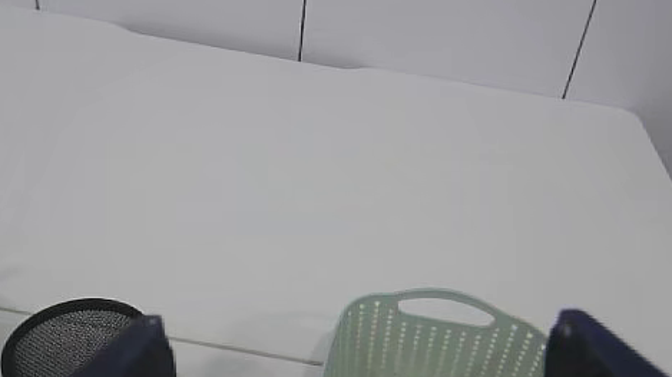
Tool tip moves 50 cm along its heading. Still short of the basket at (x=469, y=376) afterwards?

no

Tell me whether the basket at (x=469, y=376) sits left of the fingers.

no

